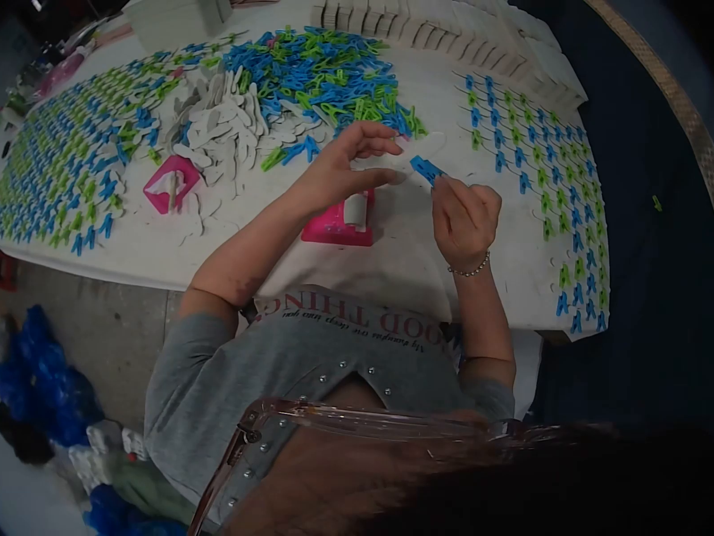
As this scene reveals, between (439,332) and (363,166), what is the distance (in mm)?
306

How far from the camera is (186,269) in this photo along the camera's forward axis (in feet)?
1.38

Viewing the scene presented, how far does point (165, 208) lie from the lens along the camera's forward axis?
1.329ft

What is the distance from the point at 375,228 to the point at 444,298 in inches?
6.66

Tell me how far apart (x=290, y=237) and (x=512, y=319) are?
0.44m

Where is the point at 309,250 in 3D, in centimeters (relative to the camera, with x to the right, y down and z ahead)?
(-7.8, -2.9, 44.8)

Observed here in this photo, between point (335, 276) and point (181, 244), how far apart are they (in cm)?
28.5

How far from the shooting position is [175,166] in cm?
41.3

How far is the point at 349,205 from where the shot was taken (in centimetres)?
42.8

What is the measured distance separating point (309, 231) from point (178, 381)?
293 mm

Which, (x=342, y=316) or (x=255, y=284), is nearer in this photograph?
(x=342, y=316)

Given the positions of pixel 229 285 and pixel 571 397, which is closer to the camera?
pixel 229 285

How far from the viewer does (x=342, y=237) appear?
42.7 centimetres

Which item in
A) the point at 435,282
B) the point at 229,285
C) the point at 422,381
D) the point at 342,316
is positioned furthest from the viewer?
the point at 435,282

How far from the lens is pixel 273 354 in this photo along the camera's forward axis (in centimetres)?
22.9

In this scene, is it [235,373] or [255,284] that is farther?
[255,284]

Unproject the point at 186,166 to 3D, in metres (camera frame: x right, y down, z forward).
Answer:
(-0.313, -0.192, 0.415)

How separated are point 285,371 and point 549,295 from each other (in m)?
0.55

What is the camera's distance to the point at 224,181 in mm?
438

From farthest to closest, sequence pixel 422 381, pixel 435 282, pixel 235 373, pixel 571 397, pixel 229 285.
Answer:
1. pixel 571 397
2. pixel 435 282
3. pixel 229 285
4. pixel 422 381
5. pixel 235 373

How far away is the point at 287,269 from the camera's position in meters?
0.43

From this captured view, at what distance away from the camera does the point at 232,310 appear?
34.5cm

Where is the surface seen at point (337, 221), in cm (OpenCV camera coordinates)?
(-3.0, -7.2, 42.2)
